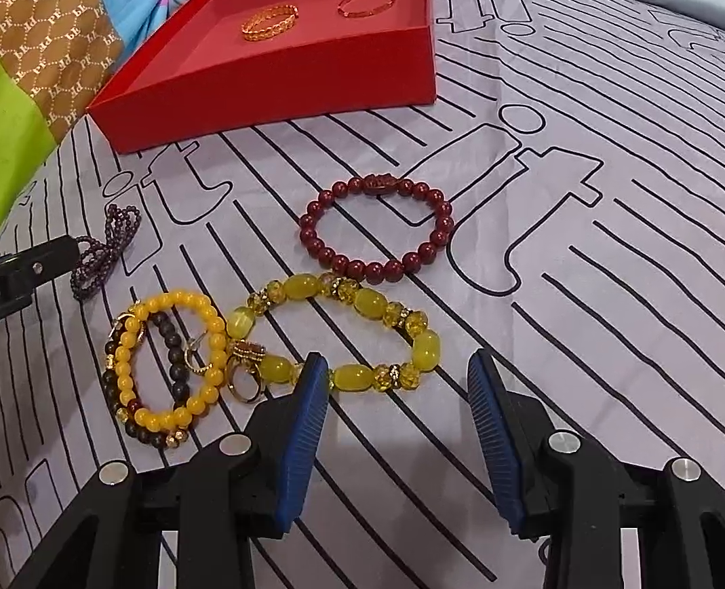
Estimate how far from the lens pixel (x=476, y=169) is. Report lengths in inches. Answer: around 7.5 inches
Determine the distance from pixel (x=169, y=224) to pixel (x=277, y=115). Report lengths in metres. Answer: around 0.092 metres
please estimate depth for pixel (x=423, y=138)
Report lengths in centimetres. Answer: around 20.7 centimetres
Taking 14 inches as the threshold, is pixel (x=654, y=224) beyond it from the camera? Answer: no
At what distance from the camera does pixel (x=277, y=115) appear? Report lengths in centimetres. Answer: around 23.6 centimetres
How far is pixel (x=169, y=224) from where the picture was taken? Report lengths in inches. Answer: around 8.6 inches
